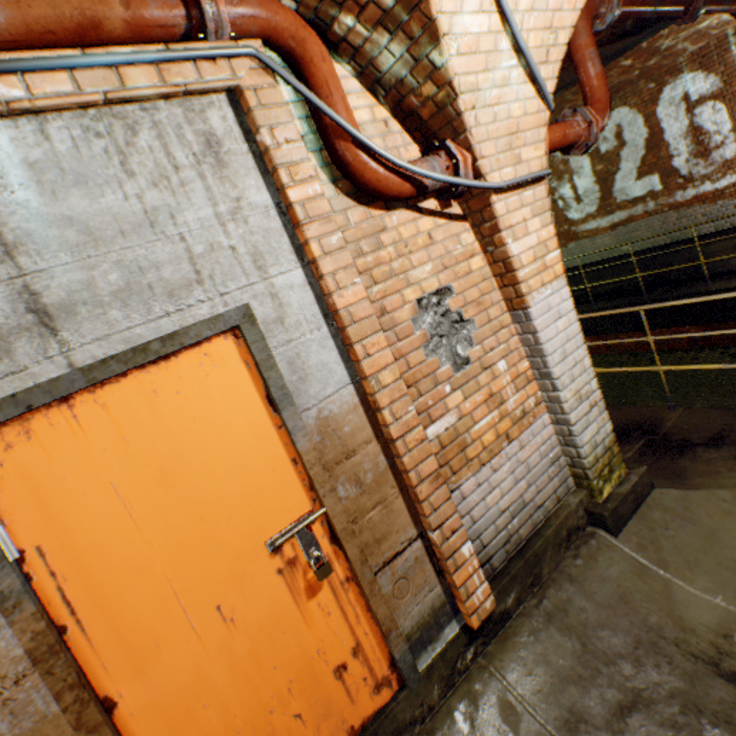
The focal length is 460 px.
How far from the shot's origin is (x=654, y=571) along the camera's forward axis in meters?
3.03

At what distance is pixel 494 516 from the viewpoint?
306 centimetres

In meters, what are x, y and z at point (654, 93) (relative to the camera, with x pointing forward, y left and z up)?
(9.39, -6.42, 6.17)

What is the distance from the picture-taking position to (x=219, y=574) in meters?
2.14

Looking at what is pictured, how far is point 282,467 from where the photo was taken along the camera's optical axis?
7.51ft

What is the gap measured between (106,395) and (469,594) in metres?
2.19

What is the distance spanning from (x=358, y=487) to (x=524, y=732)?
155 centimetres

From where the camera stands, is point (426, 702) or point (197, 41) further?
point (426, 702)

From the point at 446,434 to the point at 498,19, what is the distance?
7.94 feet

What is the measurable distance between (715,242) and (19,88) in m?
12.3

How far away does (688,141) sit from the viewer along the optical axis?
9.31 metres

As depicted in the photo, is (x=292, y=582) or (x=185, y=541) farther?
(x=292, y=582)

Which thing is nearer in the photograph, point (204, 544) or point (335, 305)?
point (204, 544)

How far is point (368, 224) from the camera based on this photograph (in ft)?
8.67

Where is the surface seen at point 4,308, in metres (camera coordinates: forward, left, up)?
(1.76, 1.33, 0.23)

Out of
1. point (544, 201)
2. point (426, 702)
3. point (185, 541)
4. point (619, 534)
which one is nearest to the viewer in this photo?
point (185, 541)

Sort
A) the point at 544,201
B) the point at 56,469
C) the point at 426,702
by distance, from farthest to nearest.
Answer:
the point at 544,201
the point at 426,702
the point at 56,469

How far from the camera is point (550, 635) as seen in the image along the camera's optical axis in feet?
9.25

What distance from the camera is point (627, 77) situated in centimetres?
921

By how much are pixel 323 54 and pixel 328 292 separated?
1.26 metres

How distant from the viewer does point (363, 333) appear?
242 cm

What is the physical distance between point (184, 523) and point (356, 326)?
119 cm

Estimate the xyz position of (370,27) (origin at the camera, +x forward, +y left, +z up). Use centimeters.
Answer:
(232, -2, 182)
